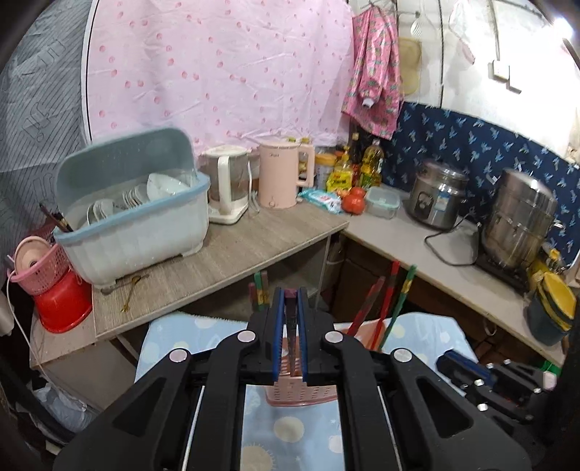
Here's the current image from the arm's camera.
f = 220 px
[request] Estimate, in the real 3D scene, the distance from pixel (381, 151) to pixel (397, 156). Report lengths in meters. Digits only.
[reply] 0.248
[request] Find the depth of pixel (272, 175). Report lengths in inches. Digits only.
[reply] 29.4
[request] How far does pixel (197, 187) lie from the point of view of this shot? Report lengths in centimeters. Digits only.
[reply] 45.5
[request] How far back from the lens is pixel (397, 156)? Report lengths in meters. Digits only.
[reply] 1.096
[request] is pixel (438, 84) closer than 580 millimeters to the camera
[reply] No
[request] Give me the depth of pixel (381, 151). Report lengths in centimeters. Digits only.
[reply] 92.7
